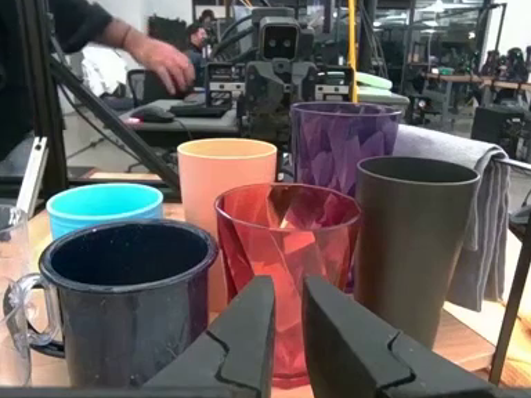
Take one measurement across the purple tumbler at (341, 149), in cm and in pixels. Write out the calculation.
Actual size ≈ 8.1 cm
Edges: (292, 149), (392, 149)
Size in the image = 392 - 292 = 100 px
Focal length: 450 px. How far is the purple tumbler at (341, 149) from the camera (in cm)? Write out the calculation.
Depth = focal length * actual size / size in the image = 450 * 8.1 / 100 = 36.5 cm
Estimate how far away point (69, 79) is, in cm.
70.4
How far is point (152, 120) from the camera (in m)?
1.233
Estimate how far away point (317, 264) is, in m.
0.254
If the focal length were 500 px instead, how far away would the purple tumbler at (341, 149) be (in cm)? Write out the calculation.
Depth = focal length * actual size / size in the image = 500 * 8.1 / 100 = 40.5 cm
